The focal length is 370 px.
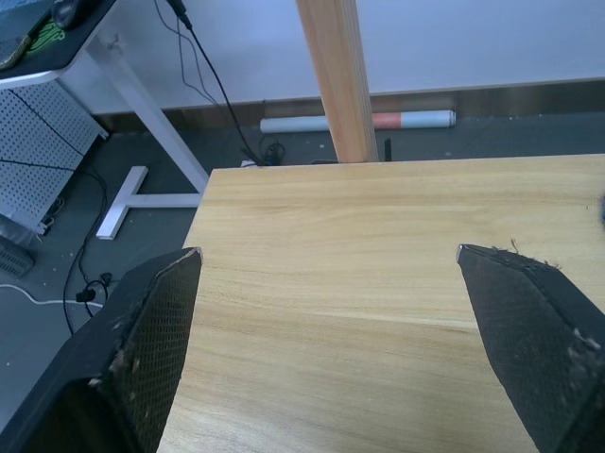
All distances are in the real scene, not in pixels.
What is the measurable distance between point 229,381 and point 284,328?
39 mm

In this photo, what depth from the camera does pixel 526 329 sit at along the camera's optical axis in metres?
0.073

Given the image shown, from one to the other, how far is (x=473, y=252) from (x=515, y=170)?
146 mm

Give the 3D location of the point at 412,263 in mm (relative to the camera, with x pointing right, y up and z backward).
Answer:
(60, -22, -200)

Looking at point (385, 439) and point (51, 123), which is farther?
point (51, 123)

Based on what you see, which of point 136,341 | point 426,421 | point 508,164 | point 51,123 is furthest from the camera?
point 51,123

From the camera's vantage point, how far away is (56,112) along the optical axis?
136.4 centimetres

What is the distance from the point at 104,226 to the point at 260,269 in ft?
4.162

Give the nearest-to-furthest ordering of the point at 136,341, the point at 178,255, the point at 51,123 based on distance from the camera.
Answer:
1. the point at 136,341
2. the point at 178,255
3. the point at 51,123

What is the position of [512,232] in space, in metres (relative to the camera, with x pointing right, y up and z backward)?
(0.111, -0.005, -0.194)

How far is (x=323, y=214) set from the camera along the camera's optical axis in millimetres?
235

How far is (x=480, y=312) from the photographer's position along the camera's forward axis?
94 millimetres

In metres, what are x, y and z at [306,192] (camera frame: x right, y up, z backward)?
(0.004, 0.020, -0.249)

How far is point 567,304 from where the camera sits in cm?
6.6

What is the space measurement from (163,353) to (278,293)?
0.141 m

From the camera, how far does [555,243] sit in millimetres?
184

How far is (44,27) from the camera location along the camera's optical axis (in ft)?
2.212

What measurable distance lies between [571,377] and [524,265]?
24 millimetres

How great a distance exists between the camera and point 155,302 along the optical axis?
0.072m

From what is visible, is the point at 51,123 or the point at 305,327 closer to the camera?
the point at 305,327

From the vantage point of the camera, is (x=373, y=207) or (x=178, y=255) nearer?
(x=178, y=255)

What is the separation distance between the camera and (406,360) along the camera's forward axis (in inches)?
6.85

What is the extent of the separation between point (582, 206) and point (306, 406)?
0.569 ft
